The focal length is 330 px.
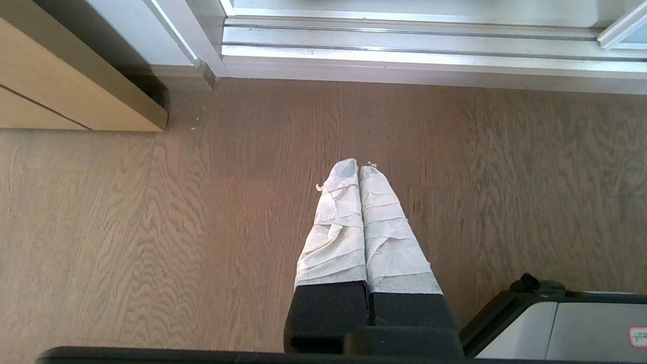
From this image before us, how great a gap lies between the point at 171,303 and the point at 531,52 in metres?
0.872

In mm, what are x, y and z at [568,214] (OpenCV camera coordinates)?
(495, 56, 663)

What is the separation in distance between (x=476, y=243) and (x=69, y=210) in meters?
0.840

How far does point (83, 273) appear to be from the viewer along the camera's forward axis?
25.92 inches

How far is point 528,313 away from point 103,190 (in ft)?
2.603

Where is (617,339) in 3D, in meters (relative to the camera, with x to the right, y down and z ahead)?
(0.355, 0.186, 0.396)

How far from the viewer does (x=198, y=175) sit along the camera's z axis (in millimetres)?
692

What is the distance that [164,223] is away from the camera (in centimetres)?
67.4

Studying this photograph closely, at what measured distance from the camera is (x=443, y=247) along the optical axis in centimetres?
65.6

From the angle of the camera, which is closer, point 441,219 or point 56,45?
point 56,45

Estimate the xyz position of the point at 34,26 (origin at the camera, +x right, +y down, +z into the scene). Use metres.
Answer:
(-0.346, -0.192, 0.392)

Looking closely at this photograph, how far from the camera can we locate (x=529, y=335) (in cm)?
41.8

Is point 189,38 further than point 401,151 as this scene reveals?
No

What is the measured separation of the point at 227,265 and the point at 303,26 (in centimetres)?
51.1

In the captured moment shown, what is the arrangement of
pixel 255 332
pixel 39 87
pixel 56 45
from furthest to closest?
pixel 255 332, pixel 39 87, pixel 56 45

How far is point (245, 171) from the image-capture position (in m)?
0.692

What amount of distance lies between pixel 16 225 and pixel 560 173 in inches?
44.65

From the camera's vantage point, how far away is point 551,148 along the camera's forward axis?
2.260 feet

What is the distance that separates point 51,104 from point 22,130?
230 millimetres

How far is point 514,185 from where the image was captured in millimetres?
677

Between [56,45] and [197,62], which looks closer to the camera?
[56,45]

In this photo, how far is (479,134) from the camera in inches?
27.52

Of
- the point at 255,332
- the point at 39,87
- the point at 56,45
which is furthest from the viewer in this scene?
the point at 255,332
